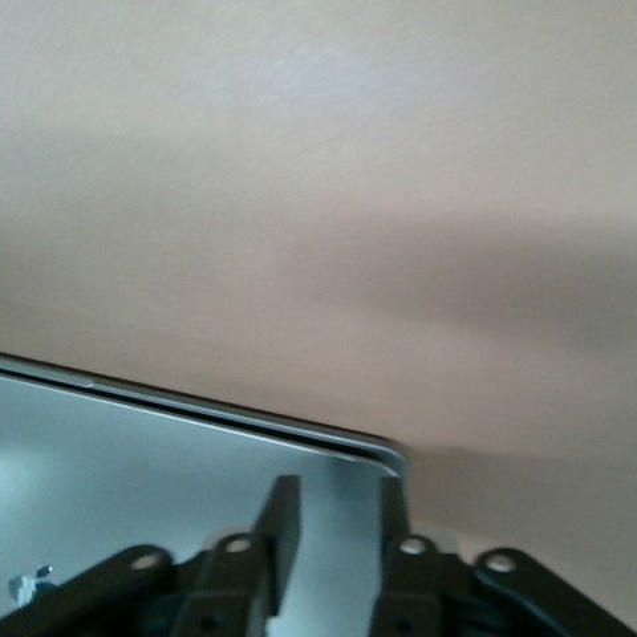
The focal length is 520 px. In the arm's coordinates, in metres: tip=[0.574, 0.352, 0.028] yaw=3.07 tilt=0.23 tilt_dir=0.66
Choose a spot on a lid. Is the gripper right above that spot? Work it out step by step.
Lid: at (108, 466)
Spot straight below the gripper: (354, 471)
Gap right in the image ≈ -0.102 m
Gap up in the image ≈ -0.009 m
Image right, in the arm's axes = (cos(yaw), sin(yaw)) = (cos(3.07), sin(3.07)) = (-0.997, 0.072)
Image up, in the arm's axes = (-sin(yaw), cos(yaw)) = (-0.072, -0.997)
Move = gap right × image right + gap up × image up = -0.102 × (-0.997, 0.072) + (-0.009) × (-0.072, -0.997) = (0.102, 0.002) m
Goal = tip + move = (0.574, 0.352) + (0.102, 0.002) = (0.676, 0.354) m
Distance to move = √(0.102² + 0.002²) = 0.102 m
Lined up (within 0.02 m)? 0.102 ≥ 0.02, so no
